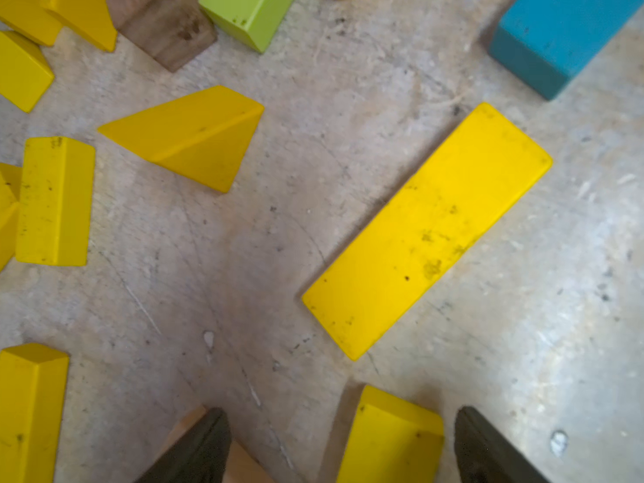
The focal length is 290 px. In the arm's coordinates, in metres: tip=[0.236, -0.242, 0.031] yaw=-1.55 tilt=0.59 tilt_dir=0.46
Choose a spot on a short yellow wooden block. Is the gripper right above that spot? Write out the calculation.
Short yellow wooden block: pixel (390, 451)
Where the gripper would land: (354, 395)
Error right in the image ~ 0.016 m
Error up in the image ~ -0.010 m
Image right, in the arm's axes = (cos(yaw), sin(yaw)) = (cos(-1.55), sin(-1.55)) = (0.021, -1.000)
Image up, in the arm's axes = (-sin(yaw), cos(yaw)) = (1.000, 0.021)
Move = error right * image right + error up * image up = 0.016 * (0.021, -1.000) + (-0.010) * (1.000, 0.021) = (-0.010, -0.016) m
New position = tip + move = (0.236, -0.242) + (-0.010, -0.016) = (0.226, -0.258) m
Length of the move = sqrt((-0.010)**2 + (-0.016)**2) = 0.019 m
Lined up (within 0.02 m)? 0.019 < 0.02, so yes
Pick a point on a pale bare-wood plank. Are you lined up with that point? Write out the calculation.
Pale bare-wood plank: pixel (242, 478)
Where the gripper would land: (354, 395)
Error right in the image ~ -0.044 m
Error up in the image ~ -0.031 m
Image right, in the arm's axes = (cos(yaw), sin(yaw)) = (cos(-1.55), sin(-1.55)) = (0.021, -1.000)
Image up, in the arm's axes = (-sin(yaw), cos(yaw)) = (1.000, 0.021)
Move = error right * image right + error up * image up = -0.044 * (0.021, -1.000) + (-0.031) * (1.000, 0.021) = (-0.032, 0.043) m
New position = tip + move = (0.236, -0.242) + (-0.032, 0.043) = (0.204, -0.199) m
Length of the move = sqrt((-0.032)**2 + 0.043**2) = 0.054 m
Lined up (within 0.02 m)? 0.054 >= 0.02, so no
